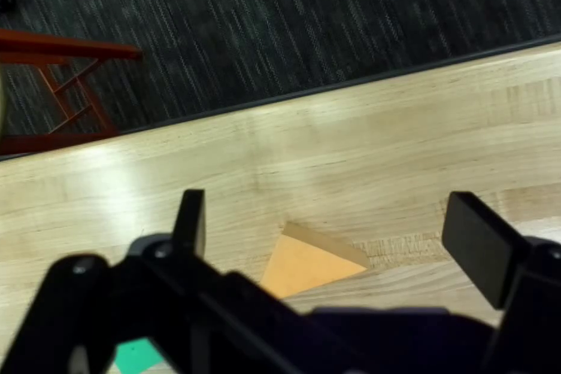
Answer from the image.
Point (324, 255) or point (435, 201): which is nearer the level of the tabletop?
point (435, 201)
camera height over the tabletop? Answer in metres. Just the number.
0.382
